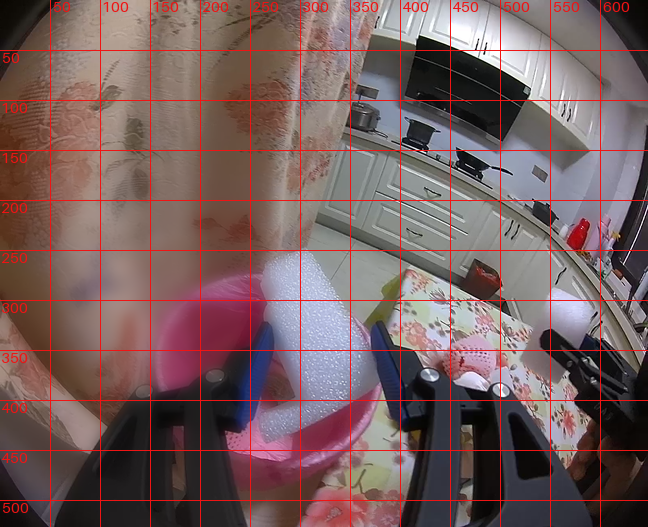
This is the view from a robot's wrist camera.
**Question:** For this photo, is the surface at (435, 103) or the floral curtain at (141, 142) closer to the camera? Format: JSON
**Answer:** {"answer": "floral curtain at (141, 142)"}

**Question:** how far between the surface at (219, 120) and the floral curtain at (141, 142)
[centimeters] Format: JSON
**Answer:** {"answer_cm": 9.0}

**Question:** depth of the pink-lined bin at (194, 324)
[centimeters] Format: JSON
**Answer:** {"answer_cm": 26.5}

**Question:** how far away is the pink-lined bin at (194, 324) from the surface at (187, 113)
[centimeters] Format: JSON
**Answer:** {"answer_cm": 23.0}

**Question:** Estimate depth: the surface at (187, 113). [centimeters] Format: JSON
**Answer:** {"answer_cm": 17.0}

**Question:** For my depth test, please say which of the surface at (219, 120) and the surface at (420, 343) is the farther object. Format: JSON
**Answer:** {"answer": "surface at (420, 343)"}

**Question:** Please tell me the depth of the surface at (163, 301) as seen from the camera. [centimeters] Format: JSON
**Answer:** {"answer_cm": 24.9}

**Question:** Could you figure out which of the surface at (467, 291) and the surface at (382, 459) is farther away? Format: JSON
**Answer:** {"answer": "surface at (467, 291)"}

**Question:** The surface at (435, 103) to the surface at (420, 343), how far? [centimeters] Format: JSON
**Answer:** {"answer_cm": 197.6}

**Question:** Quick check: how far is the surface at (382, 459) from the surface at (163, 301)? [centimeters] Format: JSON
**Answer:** {"answer_cm": 32.0}

